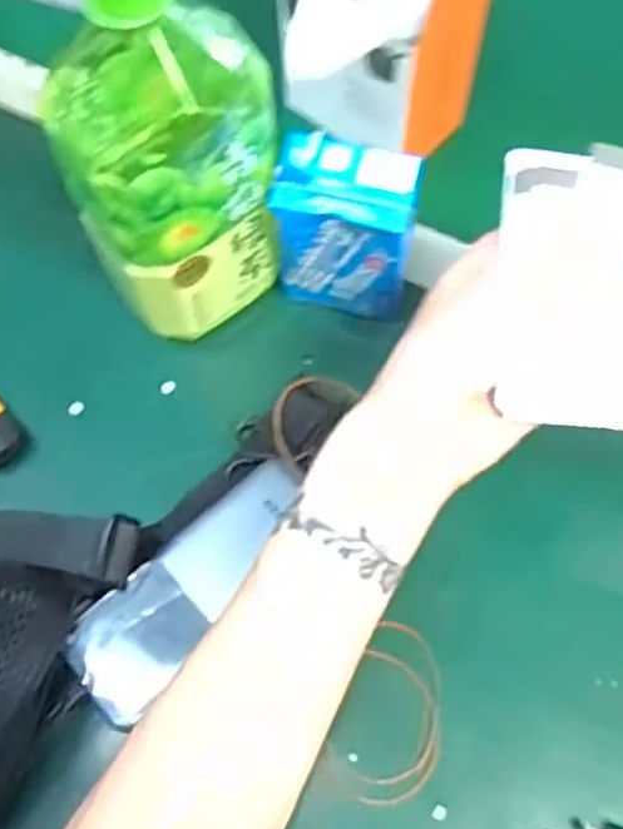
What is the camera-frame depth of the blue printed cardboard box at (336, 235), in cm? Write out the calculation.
Edge pixels: (362, 146), (319, 305)
Real span across the view ~ 8.5 cm
Apparent span = sqrt((362 - 319)**2 + (305 - 146)**2) = 165 px
Focal length ~ 830 px
Distance from the camera = focal length * real span / apparent span = 830 * 8.5 / 165 = 42.8 cm
